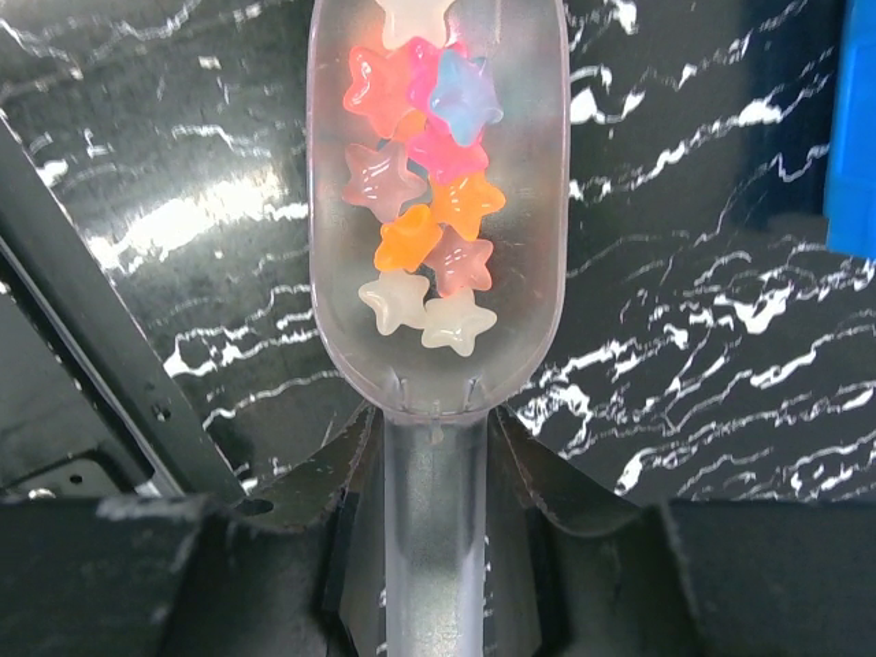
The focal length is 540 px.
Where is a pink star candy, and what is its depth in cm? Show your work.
Pixel: (381, 185)
Endpoints: (348, 182), (424, 182)
Size in the image = 424 − 348 = 76 px
Real size ≈ 1.7 cm
Distance from the camera = focal length × real size ÷ size in the image = 540 × 1.7 ÷ 76 = 12.1 cm
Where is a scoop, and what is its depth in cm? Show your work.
Pixel: (440, 281)
Endpoints: (319, 327), (555, 327)
Size in the image = 555 − 319 = 236 px
Real size ≈ 5.5 cm
Distance from the camera = focal length × real size ÷ size in the image = 540 × 5.5 ÷ 236 = 12.6 cm
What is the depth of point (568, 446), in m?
0.36
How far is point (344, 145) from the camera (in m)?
0.12
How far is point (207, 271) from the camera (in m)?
0.27
